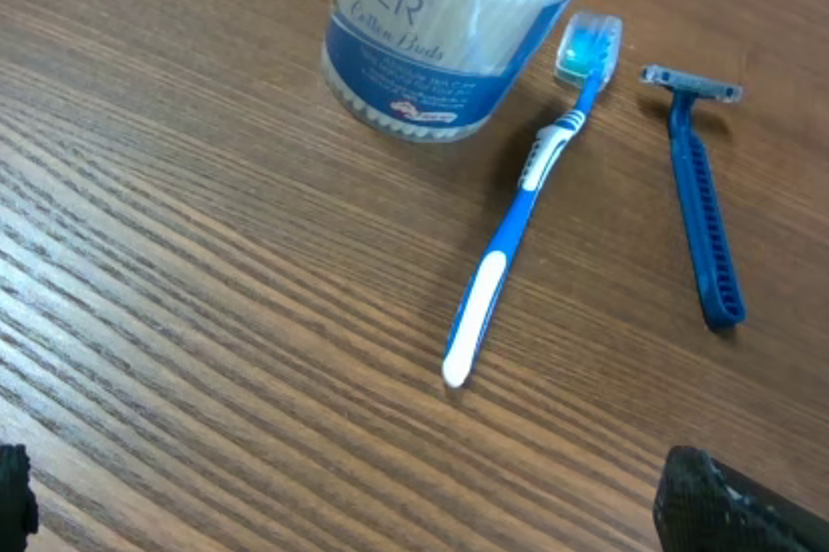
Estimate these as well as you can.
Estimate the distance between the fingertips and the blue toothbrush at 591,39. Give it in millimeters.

249

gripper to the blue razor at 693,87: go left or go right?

right

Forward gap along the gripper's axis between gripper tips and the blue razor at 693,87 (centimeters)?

20.4

